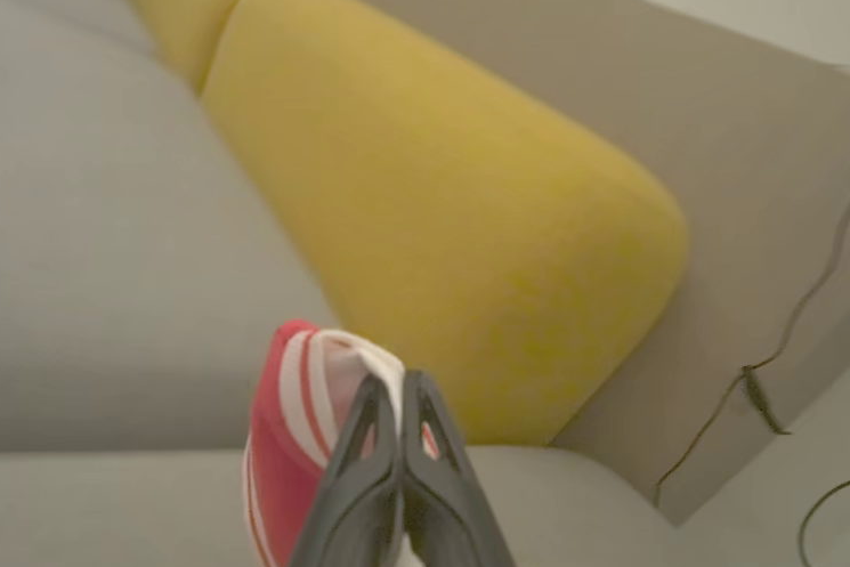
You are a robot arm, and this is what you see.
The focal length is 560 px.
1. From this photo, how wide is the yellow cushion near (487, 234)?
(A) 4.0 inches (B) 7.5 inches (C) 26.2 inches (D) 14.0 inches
D
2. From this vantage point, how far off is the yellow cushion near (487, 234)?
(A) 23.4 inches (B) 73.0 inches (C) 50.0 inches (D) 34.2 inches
A
